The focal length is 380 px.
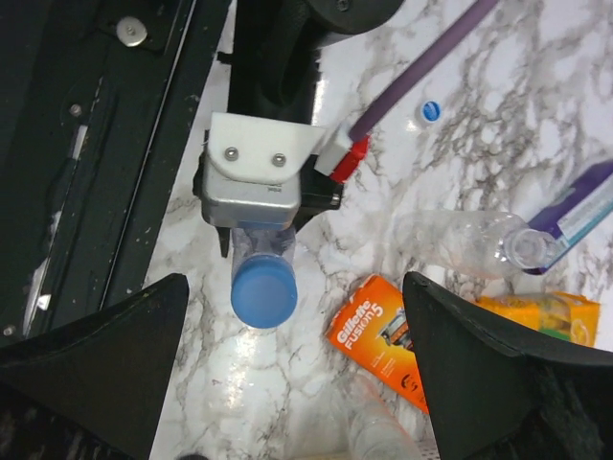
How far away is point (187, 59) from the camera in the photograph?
41.6 cm

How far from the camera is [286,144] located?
16.4cm

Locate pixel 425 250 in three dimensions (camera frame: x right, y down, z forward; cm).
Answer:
(13.2, 2.1, 42.5)

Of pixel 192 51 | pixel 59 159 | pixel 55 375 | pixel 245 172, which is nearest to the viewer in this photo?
pixel 55 375

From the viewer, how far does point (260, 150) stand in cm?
16.0

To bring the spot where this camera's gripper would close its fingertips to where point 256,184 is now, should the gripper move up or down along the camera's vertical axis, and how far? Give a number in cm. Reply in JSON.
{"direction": "up", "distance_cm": 4.0}

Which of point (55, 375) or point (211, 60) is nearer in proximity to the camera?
point (55, 375)

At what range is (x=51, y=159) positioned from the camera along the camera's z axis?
388 millimetres

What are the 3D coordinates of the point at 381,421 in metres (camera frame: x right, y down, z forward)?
(0.071, 0.185, 0.365)

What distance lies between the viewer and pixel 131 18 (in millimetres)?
392

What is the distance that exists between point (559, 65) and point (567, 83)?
0.091 ft

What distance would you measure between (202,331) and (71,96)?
28.9cm

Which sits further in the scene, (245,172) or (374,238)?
(374,238)

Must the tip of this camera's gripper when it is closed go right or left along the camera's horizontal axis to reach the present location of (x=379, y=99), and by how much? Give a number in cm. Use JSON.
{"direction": "right", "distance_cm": 3.3}

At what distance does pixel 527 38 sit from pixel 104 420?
62.0cm

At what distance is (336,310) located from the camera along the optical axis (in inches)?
18.46

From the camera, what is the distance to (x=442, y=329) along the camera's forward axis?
105mm

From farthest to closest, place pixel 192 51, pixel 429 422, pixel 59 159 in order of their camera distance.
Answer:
1. pixel 429 422
2. pixel 192 51
3. pixel 59 159

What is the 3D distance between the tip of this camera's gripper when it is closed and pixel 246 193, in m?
0.041

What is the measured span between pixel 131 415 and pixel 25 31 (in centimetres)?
44.2

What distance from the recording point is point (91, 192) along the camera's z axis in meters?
0.401

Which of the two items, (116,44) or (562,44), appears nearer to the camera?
(116,44)

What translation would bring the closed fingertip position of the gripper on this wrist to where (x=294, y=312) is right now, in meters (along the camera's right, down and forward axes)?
(-0.012, 0.079, 0.308)

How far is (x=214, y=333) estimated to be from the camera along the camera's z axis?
438mm

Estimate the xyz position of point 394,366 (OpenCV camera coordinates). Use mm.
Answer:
(106, 167, 465)

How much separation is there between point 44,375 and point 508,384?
87mm

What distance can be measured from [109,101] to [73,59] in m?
0.052
